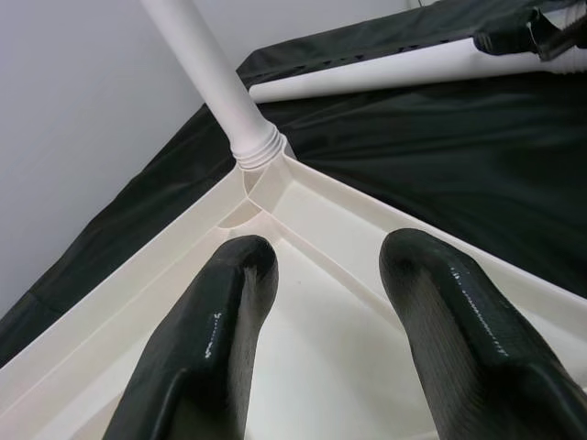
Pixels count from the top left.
What is the distance between the camera and the point at x=402, y=243? I'd say 8.7 cm.
What is the distance between the camera and the point at x=273, y=220? I'd say 27.9 cm.
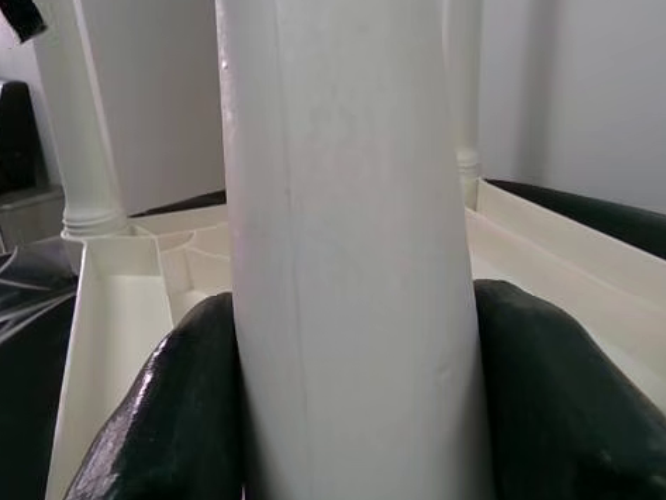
What is the distance between the camera and the point at x=293, y=126? I'd say 7.4 cm.
What is the distance between the camera and the point at x=349, y=230? I'd say 7.2 cm.
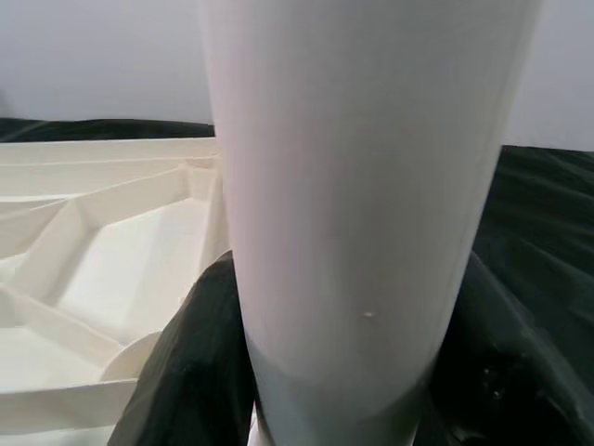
What is the distance between the camera and the point at x=345, y=410? I'd say 5.8 cm.
What is the distance between the camera and the point at x=220, y=270? I'd say 7.0 cm.
